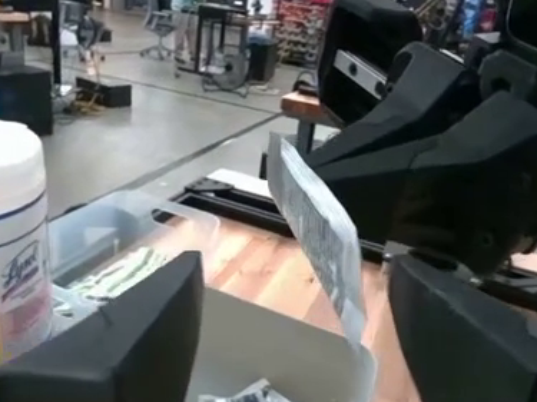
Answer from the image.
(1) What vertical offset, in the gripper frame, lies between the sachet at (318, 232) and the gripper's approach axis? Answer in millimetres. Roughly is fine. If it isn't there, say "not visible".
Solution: Up by 12 millimetres.
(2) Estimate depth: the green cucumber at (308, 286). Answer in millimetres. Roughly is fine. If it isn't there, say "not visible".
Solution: not visible
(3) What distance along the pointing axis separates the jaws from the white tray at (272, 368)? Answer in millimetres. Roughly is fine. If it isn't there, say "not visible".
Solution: 218 millimetres.
